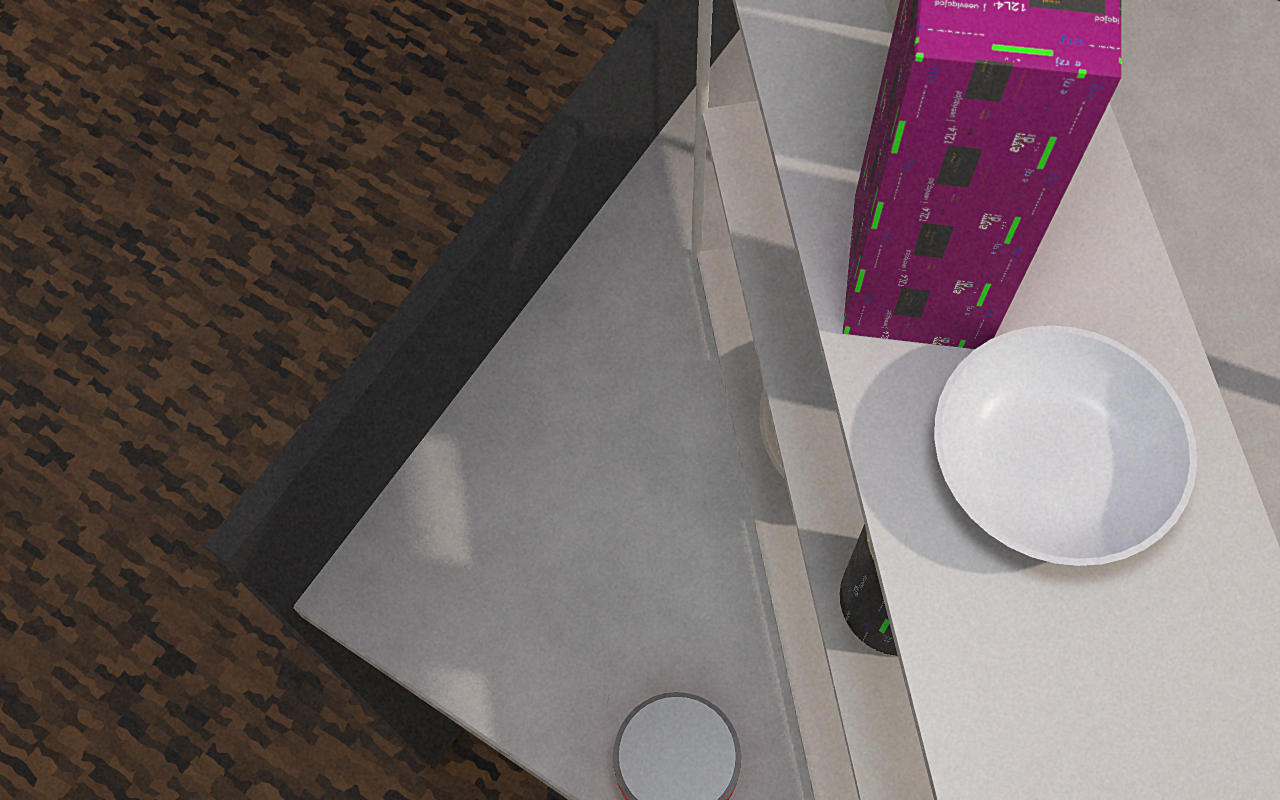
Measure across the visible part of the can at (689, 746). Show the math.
True size: about 8.3 cm
Edge pixels: (614, 746), (739, 746)
Size in the image = 739 - 614 = 125 px
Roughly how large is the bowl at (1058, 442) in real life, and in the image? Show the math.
True size: about 11.0 cm
Edge pixels: (943, 391), (1188, 500)
Size in the image = sqrt((1188 - 943)^2 + (500 - 391)^2) = 268 px
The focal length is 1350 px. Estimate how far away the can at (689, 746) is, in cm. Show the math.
Distance from the camera = focal length * true size / size in the image = 1350 * 8.3 / 125 = 89.6 cm
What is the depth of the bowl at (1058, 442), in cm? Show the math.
Distance from the camera = focal length * true size / size in the image = 1350 * 11.0 / 268 = 55.4 cm
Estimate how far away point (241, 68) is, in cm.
201.6
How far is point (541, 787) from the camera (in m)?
1.582
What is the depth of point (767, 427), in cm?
97.2
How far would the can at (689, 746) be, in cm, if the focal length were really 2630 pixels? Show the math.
Distance from the camera = focal length * true size / size in the image = 2630 * 8.3 / 125 = 174.6 cm
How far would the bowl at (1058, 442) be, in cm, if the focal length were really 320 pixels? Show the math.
Distance from the camera = focal length * true size / size in the image = 320 * 11.0 / 268 = 13.1 cm
